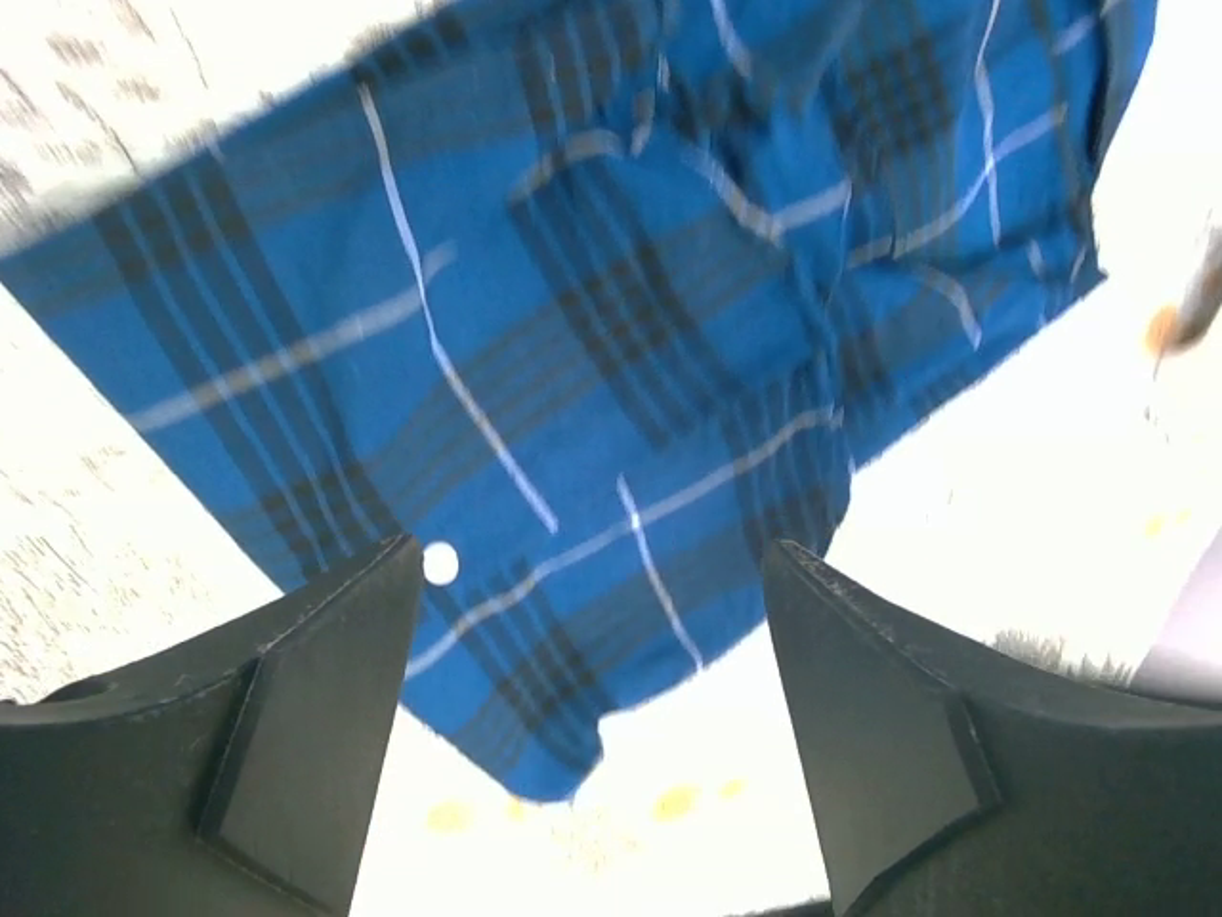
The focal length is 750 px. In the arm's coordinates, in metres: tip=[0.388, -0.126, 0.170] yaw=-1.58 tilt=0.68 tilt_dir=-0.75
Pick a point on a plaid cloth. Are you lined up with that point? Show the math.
Plaid cloth: pixel (569, 291)
Spot straight below the gripper: (412, 388)
Error right in the picture ≈ 0.056 m
Error up in the picture ≈ 0.030 m
Picture right, in the arm's axes = (cos(yaw), sin(yaw)) = (cos(-1.58), sin(-1.58)) = (-0.009, -1.000)
Picture up, in the arm's axes = (-sin(yaw), cos(yaw)) = (1.000, -0.009)
Move = error right · picture right + error up · picture up = 0.056 · (-0.009, -1.000) + 0.030 · (1.000, -0.009) = (0.029, -0.056) m
Target = tip + move = (0.388, -0.126) + (0.029, -0.056) = (0.417, -0.182) m
Distance to move = √(0.029² + (-0.056)²) = 0.063 m
Lined up (within 0.02 m)? 0.063 ≥ 0.02, so no
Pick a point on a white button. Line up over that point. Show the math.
White button: pixel (440, 554)
Spot straight below the gripper: (412, 388)
Error right in the picture ≈ 0.002 m
Error up in the picture ≈ -0.059 m
Picture right, in the arm's axes = (cos(yaw), sin(yaw)) = (cos(-1.58), sin(-1.58)) = (-0.009, -1.000)
Picture up, in the arm's axes = (-sin(yaw), cos(yaw)) = (1.000, -0.009)
Move = error right · picture right + error up · picture up = 0.002 · (-0.009, -1.000) + (-0.059) · (1.000, -0.009) = (-0.059, -0.001) m
Target = tip + move = (0.388, -0.126) + (-0.059, -0.001) = (0.329, -0.127) m
Distance to move = √((-0.059)² + (-0.001)²) = 0.059 m
Lined up before moving (within 0.02 m)? 0.059 ≥ 0.02, so no
